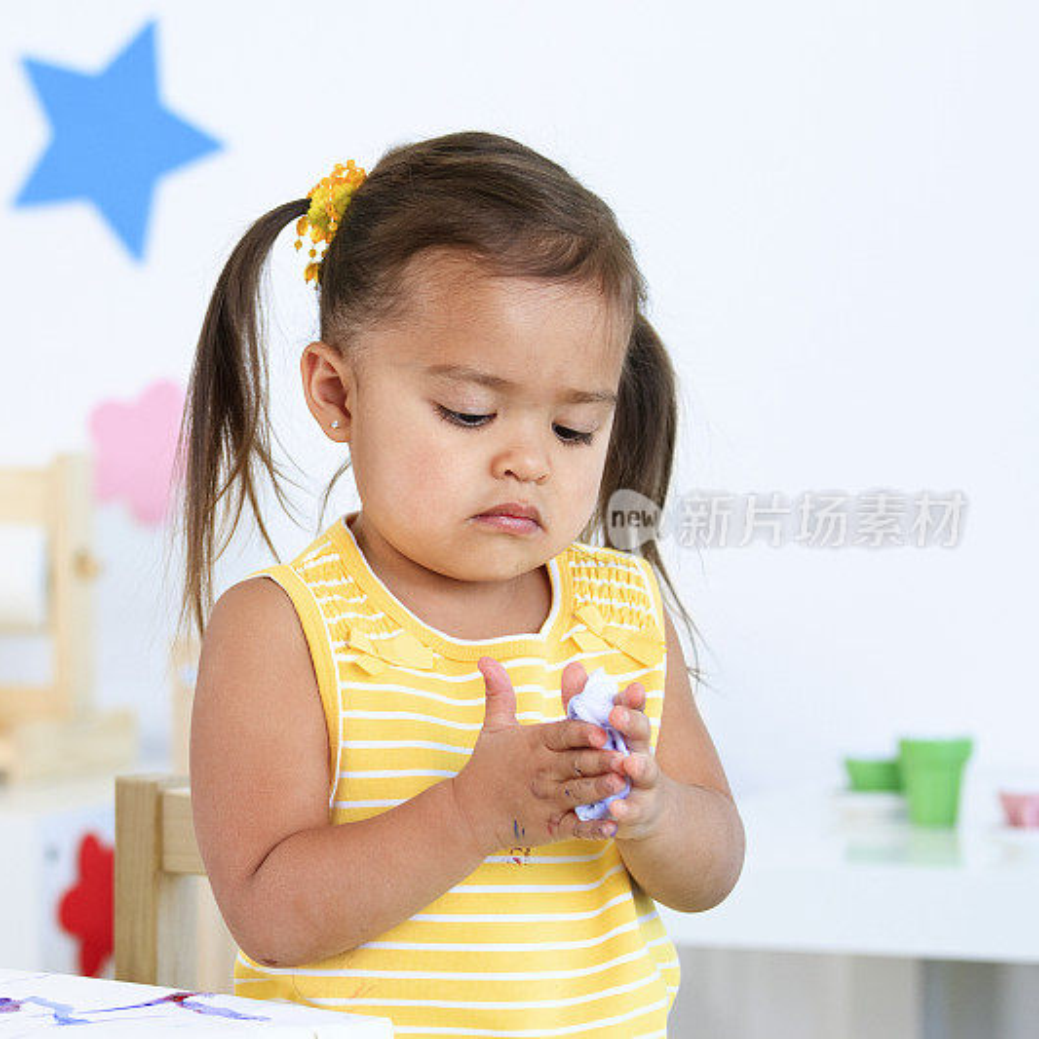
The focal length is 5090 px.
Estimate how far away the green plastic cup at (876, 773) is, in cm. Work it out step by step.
Edges: (845, 775), (901, 776)
Actual size ≈ 4.0 cm
Size in pixels = √((901 - 845)² + (776 - 775)²) = 56 px
Distance = focal length × actual size / size in pixels = 5090 × 4.0 / 56 = 363.6 cm
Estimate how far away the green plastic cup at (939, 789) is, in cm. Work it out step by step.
Edges: (934, 737), (934, 830)
Actual size ≈ 6.3 cm
Size in pixels = 830 - 737 = 93 px
Distance = focal length × actual size / size in pixels = 5090 × 6.3 / 93 = 344.8 cm
